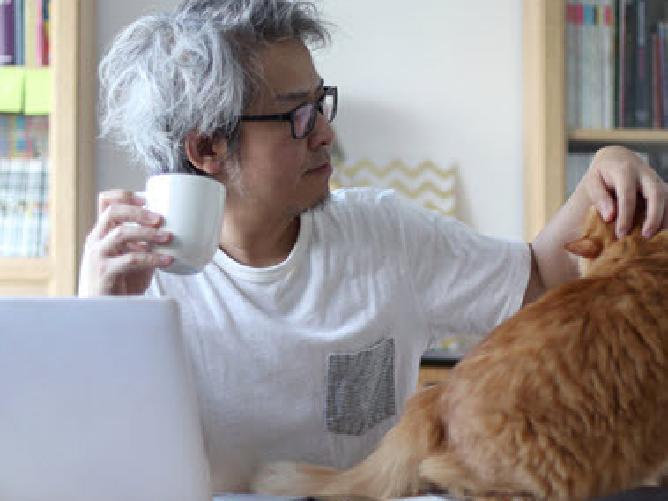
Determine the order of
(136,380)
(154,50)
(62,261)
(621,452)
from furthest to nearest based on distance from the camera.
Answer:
(62,261) → (154,50) → (621,452) → (136,380)

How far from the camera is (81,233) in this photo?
2.30m

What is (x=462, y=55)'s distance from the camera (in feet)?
8.45

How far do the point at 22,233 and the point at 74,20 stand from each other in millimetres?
534

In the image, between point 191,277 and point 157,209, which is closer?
point 157,209

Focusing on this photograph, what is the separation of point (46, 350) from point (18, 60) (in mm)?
1859

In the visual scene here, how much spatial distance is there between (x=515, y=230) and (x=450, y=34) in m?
0.56

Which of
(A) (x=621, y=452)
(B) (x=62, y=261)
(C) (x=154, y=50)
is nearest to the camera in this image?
(A) (x=621, y=452)

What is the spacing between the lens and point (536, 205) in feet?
7.71

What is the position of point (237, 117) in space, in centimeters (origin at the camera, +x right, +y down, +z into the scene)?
(-12, -16, 117)

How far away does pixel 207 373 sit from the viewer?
1.20 metres

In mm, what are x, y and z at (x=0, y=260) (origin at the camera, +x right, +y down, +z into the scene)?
(-801, 23, 2285)

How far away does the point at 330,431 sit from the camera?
1200 millimetres

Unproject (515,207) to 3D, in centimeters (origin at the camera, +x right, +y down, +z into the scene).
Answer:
(49, -12, 255)

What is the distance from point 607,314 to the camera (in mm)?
838

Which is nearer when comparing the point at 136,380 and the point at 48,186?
the point at 136,380

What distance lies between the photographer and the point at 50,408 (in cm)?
68

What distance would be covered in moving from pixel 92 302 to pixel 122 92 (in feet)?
2.26

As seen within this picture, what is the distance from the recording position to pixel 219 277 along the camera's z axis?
1229 millimetres

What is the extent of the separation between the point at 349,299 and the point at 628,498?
0.67m

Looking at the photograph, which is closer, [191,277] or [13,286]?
[191,277]

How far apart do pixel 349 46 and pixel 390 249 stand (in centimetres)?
136

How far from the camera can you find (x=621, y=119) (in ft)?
7.67
